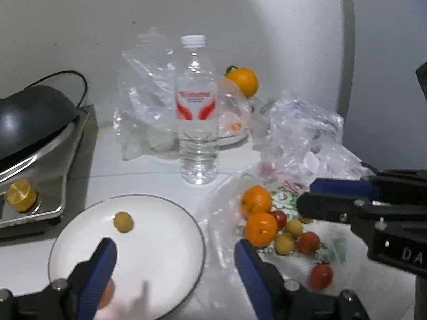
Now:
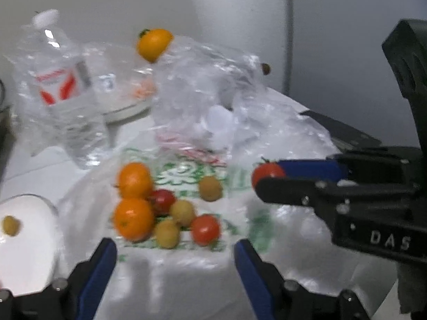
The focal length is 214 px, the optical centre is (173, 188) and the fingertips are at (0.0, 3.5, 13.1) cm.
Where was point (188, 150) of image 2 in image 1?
[289, 183]
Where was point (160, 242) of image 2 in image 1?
[280, 249]
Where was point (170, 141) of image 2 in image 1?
[279, 174]
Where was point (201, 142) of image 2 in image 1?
[301, 178]
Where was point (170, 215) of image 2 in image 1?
[282, 230]
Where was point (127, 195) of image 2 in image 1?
[256, 210]
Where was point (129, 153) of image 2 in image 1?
[247, 178]
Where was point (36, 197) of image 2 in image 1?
[160, 199]
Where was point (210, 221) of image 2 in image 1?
[313, 237]
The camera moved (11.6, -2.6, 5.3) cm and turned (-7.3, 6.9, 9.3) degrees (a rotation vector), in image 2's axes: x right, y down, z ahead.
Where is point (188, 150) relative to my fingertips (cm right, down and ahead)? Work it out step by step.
Match in image 1: (289, 183)
Lens distortion: too large to triangulate
Depth by eye ~ 25.3 cm
Right of the camera = (x - centre x) * depth / focal length = (188 - 173) * 25.3 / 214 = 1.8 cm
Down from the camera = (y - centre y) * depth / focal length = (150 - 188) * 25.3 / 214 = -4.5 cm
Offset = (right, down, depth) - fingertips = (1.8, -4.5, 25.3) - (0.0, 3.5, 13.1) = (1.8, -8.0, 12.2) cm
Between the fingers? no
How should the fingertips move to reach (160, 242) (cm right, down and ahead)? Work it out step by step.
Match in image 1: (280, 249)
Lens distortion: too large to triangulate
Depth by eye ~ 18.4 cm
Right of the camera = (x - centre x) * depth / focal length = (160 - 173) * 18.4 / 214 = -1.1 cm
Down from the camera = (y - centre y) * depth / focal length = (242 - 188) * 18.4 / 214 = 4.6 cm
Offset = (right, down, depth) - fingertips = (-1.1, 4.6, 18.4) - (0.0, 3.5, 13.1) = (-1.1, 1.1, 5.3) cm
Between the fingers? no
